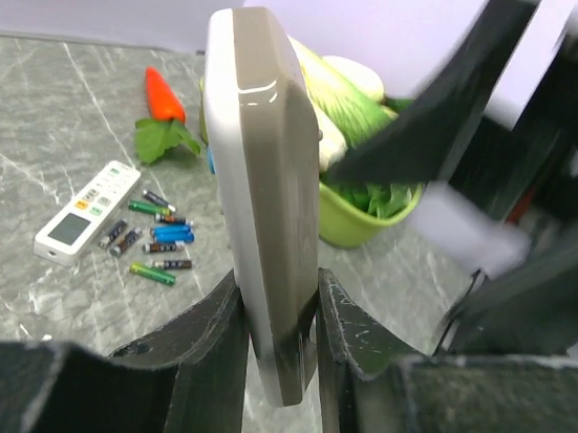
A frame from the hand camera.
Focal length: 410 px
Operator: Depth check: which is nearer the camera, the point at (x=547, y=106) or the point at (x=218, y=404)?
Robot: The point at (x=218, y=404).
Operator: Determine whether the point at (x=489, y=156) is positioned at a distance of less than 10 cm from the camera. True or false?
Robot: False.
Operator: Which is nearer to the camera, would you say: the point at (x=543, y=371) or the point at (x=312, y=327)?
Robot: The point at (x=543, y=371).
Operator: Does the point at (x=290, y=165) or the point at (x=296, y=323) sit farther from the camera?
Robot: The point at (x=296, y=323).
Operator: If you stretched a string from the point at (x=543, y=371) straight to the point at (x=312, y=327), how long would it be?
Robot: 10.3 cm.
